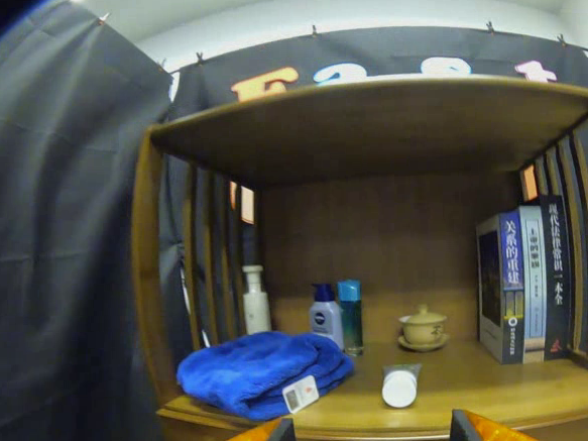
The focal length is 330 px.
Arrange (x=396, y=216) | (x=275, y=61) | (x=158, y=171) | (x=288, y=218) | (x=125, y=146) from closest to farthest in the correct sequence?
(x=158, y=171), (x=396, y=216), (x=288, y=218), (x=125, y=146), (x=275, y=61)

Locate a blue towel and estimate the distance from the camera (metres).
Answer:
(262, 370), 0.319 metres

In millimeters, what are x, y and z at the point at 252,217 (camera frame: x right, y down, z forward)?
(-92, -10, 731)

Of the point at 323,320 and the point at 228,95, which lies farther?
the point at 228,95

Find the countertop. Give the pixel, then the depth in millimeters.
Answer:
[484,392], 289 millimeters

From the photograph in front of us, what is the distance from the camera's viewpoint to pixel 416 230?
644mm

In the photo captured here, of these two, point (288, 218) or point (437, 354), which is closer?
point (437, 354)

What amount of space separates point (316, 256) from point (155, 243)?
376 mm

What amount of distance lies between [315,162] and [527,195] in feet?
1.396

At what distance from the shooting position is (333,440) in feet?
0.822

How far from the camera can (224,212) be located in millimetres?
602

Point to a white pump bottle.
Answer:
(255,299)

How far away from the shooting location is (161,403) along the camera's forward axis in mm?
344

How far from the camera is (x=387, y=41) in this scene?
1282 mm

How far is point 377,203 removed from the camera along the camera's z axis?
0.682 metres

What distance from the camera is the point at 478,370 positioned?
0.366 metres

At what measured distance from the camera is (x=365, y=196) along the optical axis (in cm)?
69.3

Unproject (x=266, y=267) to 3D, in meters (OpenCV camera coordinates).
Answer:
(-0.063, 0.120, 0.739)

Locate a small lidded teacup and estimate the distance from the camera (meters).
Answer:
[423, 328], 0.510 meters

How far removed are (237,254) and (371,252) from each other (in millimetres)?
272

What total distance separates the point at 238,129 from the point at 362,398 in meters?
0.434
